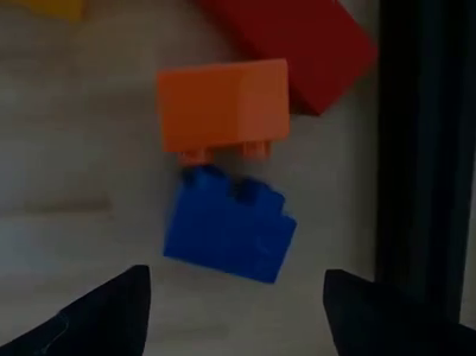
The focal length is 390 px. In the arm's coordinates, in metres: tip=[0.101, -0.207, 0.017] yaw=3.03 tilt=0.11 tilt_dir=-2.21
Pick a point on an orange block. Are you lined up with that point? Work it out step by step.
Orange block: pixel (221, 107)
Where the gripper would land: (242, 281)
Error right in the image ≈ -0.007 m
Error up in the image ≈ 0.047 m
Image right, in the arm's axes = (cos(yaw), sin(yaw)) = (cos(3.03), sin(3.03)) = (-0.994, 0.111)
Image up, in the arm's axes = (-sin(yaw), cos(yaw)) = (-0.111, -0.994)
Move = error right × image right + error up × image up = -0.007 × (-0.994, 0.111) + 0.047 × (-0.111, -0.994) = (0.002, -0.047) m
Target = tip + move = (0.101, -0.207) + (0.002, -0.047) = (0.103, -0.254) m
Length of the move = √(0.002² + (-0.047)²) = 0.047 m
Lined up (within 0.02 m)? 0.047 ≥ 0.02, so no
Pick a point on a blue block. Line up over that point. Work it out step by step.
Blue block: pixel (229, 228)
Where the gripper would land: (242, 281)
Error right in the image ≈ -0.005 m
Error up in the image ≈ 0.017 m
Image right, in the arm's axes = (cos(yaw), sin(yaw)) = (cos(3.03), sin(3.03)) = (-0.994, 0.111)
Image up, in the arm's axes = (-sin(yaw), cos(yaw)) = (-0.111, -0.994)
Move = error right × image right + error up × image up = -0.005 × (-0.994, 0.111) + 0.017 × (-0.111, -0.994) = (0.003, -0.017) m
Target = tip + move = (0.101, -0.207) + (0.003, -0.017) = (0.104, -0.224) m
Length of the move = √(0.003² + (-0.017)²) = 0.017 m
Lined up before moving (within 0.02 m)? 0.017 < 0.02, so yes
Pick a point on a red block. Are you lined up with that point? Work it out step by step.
Red block: pixel (298, 43)
Where the gripper would land: (242, 281)
Error right in the image ≈ 0.015 m
Error up in the image ≈ 0.065 m
Image right, in the arm's axes = (cos(yaw), sin(yaw)) = (cos(3.03), sin(3.03)) = (-0.994, 0.111)
Image up, in the arm's axes = (-sin(yaw), cos(yaw)) = (-0.111, -0.994)
Move = error right × image right + error up × image up = 0.015 × (-0.994, 0.111) + 0.065 × (-0.111, -0.994) = (-0.022, -0.063) m
Target = tip + move = (0.101, -0.207) + (-0.022, -0.063) = (0.079, -0.270) m
Length of the move = √((-0.022)² + (-0.063)²) = 0.067 m
Lined up (within 0.02 m)? 0.067 ≥ 0.02, so no
